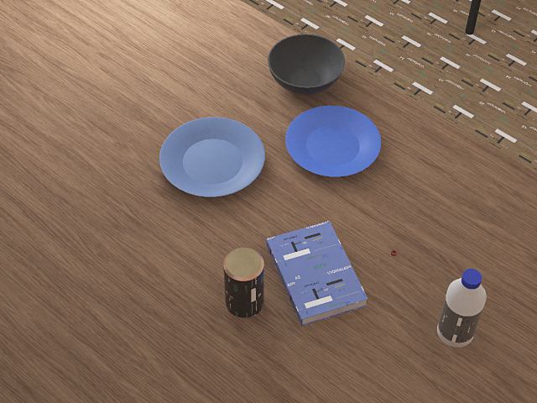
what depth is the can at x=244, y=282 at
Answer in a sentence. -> The can at x=244, y=282 sits about 1.53 metres away.
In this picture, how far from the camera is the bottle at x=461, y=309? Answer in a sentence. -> The bottle at x=461, y=309 sits about 1.50 metres away.
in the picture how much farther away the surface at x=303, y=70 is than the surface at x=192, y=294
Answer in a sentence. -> The surface at x=303, y=70 is farther by 0.34 metres.
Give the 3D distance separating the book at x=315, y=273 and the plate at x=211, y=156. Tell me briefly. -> About 0.34 metres, straight-line.
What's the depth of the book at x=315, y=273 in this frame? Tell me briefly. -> Roughly 1.65 metres.
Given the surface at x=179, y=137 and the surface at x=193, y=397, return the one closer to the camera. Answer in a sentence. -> The surface at x=193, y=397 is nearer the lens.
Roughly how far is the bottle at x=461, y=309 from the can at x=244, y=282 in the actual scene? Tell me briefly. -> Somewhere around 0.35 metres.
